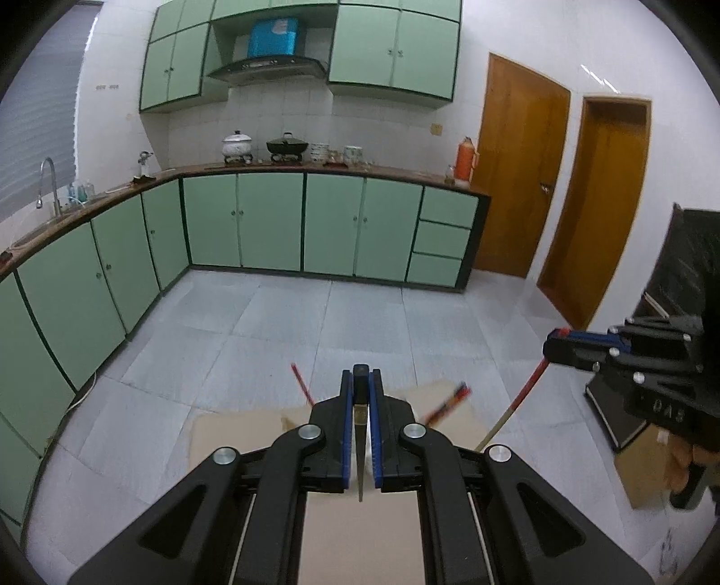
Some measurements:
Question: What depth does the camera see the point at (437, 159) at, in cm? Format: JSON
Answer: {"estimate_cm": 191.8}

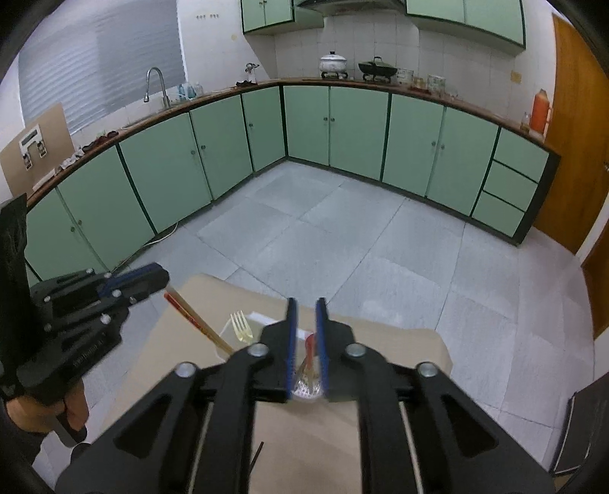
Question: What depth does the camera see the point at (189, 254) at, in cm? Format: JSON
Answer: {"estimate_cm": 130.0}

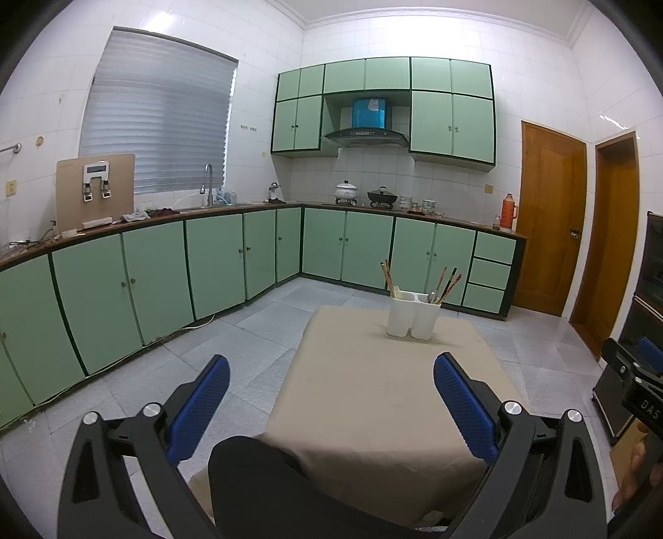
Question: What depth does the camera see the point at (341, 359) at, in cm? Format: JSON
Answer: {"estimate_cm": 61.9}

